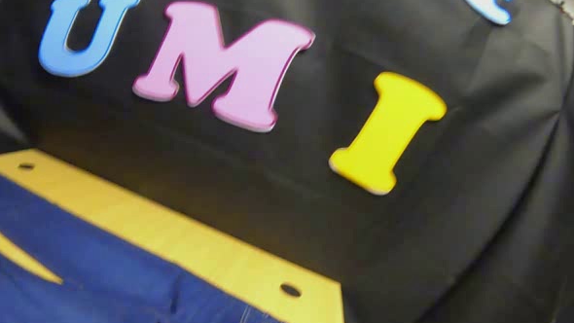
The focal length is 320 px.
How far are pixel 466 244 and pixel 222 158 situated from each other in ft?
2.012

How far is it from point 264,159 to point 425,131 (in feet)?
1.153

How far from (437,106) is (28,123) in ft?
3.476

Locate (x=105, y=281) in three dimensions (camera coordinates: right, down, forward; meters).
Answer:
(-0.287, 0.203, 0.395)

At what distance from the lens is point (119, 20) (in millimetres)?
615

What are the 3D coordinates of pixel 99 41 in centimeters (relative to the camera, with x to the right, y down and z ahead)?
(-42.6, -37.9, 62.5)

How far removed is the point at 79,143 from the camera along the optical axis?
71.7 centimetres

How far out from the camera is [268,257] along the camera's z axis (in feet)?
2.390

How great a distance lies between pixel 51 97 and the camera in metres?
0.671

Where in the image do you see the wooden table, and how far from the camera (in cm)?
(233, 266), 62.5 cm

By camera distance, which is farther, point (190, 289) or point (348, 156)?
point (348, 156)

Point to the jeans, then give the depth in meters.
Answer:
[77,295], 0.338 meters

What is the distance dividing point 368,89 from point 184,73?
1.255 feet

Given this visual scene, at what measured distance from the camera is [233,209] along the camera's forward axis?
28.16 inches

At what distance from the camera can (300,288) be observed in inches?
25.36

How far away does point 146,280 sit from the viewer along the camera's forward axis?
1.432 feet

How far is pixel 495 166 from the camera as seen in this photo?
594 millimetres
